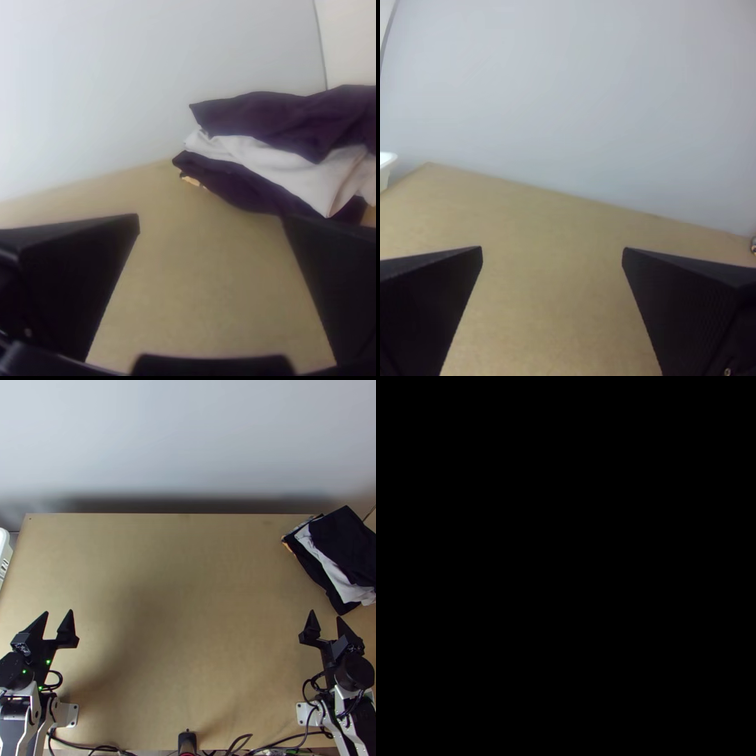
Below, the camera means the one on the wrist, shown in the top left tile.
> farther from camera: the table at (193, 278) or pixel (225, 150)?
Pixel (225, 150) is deeper.
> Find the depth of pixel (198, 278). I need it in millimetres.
That's 240 millimetres.
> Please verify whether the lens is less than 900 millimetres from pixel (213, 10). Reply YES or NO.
YES
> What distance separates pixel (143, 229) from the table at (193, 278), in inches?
About 5.0 inches apart.
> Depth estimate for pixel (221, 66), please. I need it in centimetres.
About 62.6 centimetres.
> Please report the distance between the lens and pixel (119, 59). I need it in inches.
Depth: 23.1 inches.
